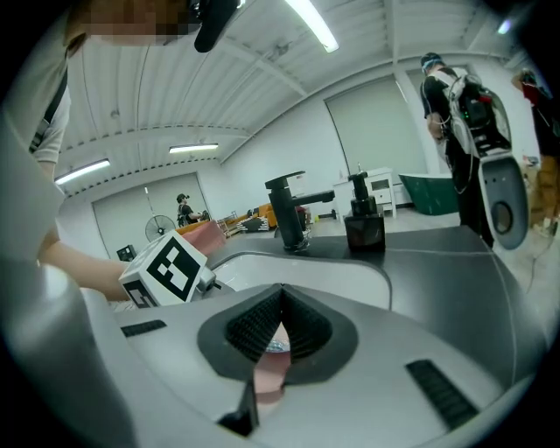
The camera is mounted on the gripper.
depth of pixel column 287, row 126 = 2.7 m.
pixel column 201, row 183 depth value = 4.0 m.
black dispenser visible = True.
